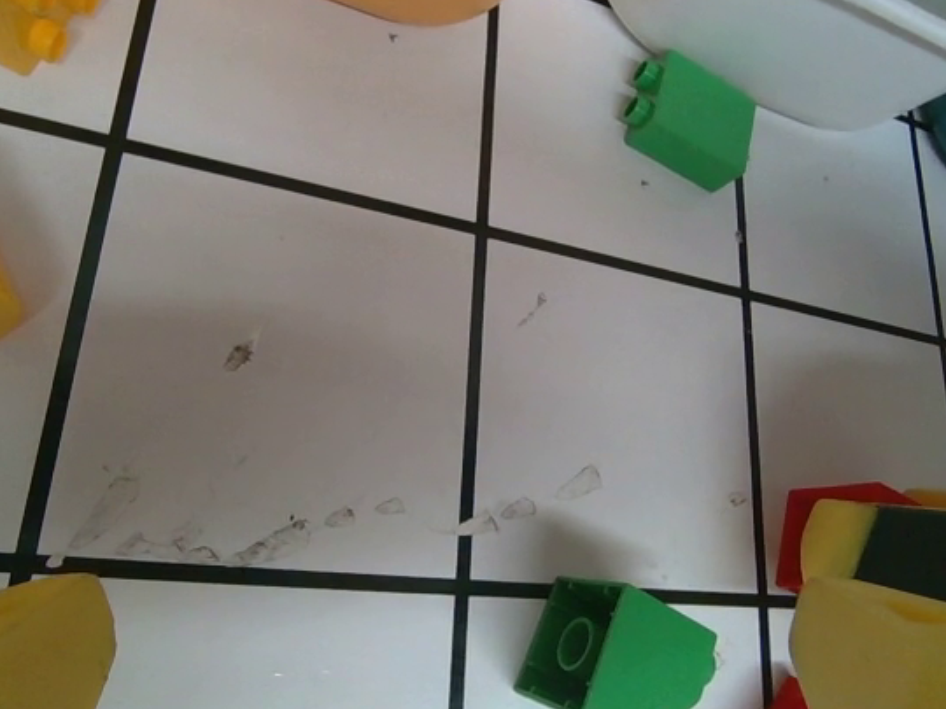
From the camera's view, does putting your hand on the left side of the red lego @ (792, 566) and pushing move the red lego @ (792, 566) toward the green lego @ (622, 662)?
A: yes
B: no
B
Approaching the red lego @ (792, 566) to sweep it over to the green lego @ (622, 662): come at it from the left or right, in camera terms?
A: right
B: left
A
